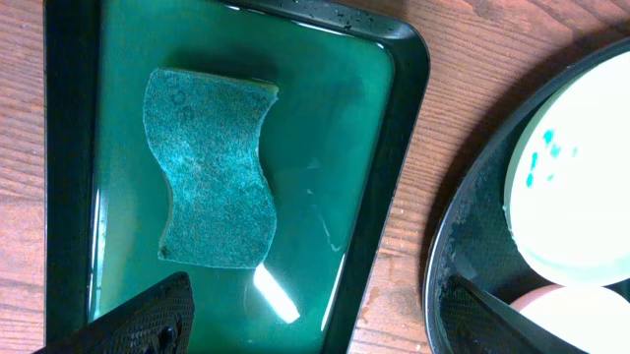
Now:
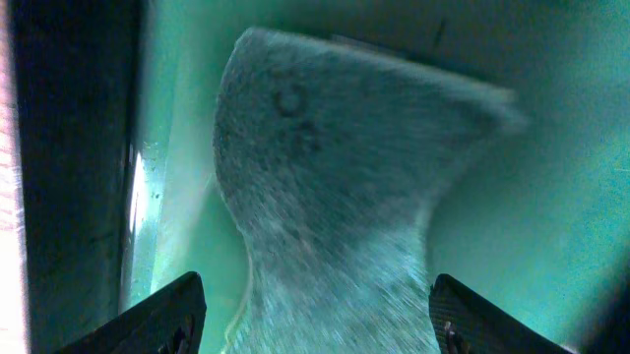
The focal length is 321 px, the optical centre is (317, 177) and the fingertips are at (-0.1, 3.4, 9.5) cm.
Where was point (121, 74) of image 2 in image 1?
[89, 92]
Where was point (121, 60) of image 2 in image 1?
[89, 86]
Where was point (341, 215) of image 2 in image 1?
[210, 148]
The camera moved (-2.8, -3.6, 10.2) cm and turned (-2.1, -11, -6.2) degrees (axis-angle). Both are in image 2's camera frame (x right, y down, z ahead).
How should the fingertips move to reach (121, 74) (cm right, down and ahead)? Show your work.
In image 1: (89, 92)
Lens distortion: small
Corrected for the turn = (89, 92) rotated by (2.1, 11, 6.2) degrees = (179, 70)
Parallax in x = 179 - 121 = 58 px
Pixels from centre = 179 - 317 = -138 px
Depth = (focal length · move right - pixels from centre · move ahead) / parallax = (321 · (-2.8) - (-138) · 10.2) / 58 = (-898.8 - (-1407.6)) / 58 = 508.8 / 58 = 8.8 cm
Right of the camera = (x - centre x) · depth / focal length = (121 - 317) · 8.8 / 321 = -5.4 cm
Down from the camera = (y - centre y) · depth / focal length = (74 - 177) · 8.8 / 321 = -2.8 cm
Offset = (right, down, depth) - fingertips = (-5.4, -2.8, 8.8) - (-0.1, 3.4, 9.5) = (-5.3, -6.2, -0.7) cm
Between the fingers? no
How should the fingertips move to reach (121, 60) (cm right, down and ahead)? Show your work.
In image 1: (89, 86)
Lens distortion: small
Corrected for the turn = (89, 86) rotated by (2.1, 11, 6.2) degrees = (180, 64)
Parallax in x = 180 - 121 = 59 px
Pixels from centre = 180 - 317 = -137 px
Depth = (focal length · move right - pixels from centre · move ahead) / parallax = (321 · (-2.8) - (-137) · 10.2) / 59 = (-898.8 - (-1397.4)) / 59 = 498.6 / 59 = 8.5 cm
Right of the camera ≈ -5.3 cm
Down from the camera ≈ -3.2 cm
Offset = (right, down, depth) - fingertips = (-5.3, -3.2, 8.5) - (-0.1, 3.4, 9.5) = (-5.2, -6.6, -1.0) cm
Between the fingers? no
